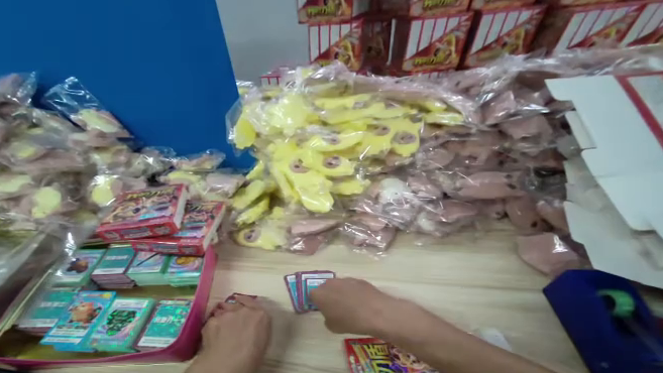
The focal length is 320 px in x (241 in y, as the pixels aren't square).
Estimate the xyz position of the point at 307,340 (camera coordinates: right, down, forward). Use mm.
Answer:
(-30, 259, 366)

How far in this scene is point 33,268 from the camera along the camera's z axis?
0.411 metres

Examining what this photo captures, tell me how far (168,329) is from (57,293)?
223 millimetres

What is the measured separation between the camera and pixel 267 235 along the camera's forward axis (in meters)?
0.541

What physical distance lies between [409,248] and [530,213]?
0.227 m

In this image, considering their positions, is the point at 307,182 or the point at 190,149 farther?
the point at 190,149

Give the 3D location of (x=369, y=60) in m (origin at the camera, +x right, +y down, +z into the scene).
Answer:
(0.122, -0.581, 1.296)

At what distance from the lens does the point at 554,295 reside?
1.435 ft

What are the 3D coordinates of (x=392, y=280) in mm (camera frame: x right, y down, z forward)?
(100, 206, 515)

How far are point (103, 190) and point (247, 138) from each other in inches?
11.78

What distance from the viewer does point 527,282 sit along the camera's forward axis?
19.24 inches

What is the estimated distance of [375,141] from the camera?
60.4cm

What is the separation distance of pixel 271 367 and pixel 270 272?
0.639 feet

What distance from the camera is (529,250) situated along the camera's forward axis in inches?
20.72

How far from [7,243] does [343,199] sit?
25.39 inches

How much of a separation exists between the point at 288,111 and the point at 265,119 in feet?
0.140

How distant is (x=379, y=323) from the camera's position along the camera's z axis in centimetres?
28.7

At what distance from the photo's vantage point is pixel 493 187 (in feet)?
1.930

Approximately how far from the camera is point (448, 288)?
1.634 ft
